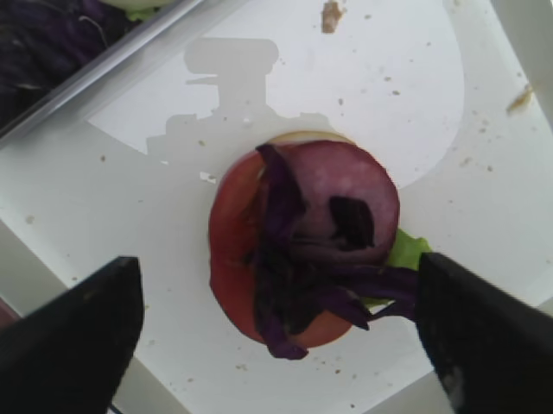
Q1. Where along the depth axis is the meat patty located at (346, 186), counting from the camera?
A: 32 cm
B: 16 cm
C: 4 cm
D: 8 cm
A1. B

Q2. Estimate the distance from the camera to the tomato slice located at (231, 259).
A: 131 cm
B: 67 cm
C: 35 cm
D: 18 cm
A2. D

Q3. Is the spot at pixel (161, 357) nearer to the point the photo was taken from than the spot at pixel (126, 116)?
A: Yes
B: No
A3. B

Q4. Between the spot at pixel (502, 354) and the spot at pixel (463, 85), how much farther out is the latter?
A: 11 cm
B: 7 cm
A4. A

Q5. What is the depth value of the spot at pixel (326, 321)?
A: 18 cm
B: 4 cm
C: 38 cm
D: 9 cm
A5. A

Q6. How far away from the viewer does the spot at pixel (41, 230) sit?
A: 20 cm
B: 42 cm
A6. A

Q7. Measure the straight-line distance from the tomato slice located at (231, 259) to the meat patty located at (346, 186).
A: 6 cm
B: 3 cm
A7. A

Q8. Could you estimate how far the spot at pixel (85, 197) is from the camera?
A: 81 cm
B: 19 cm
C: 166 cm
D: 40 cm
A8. B

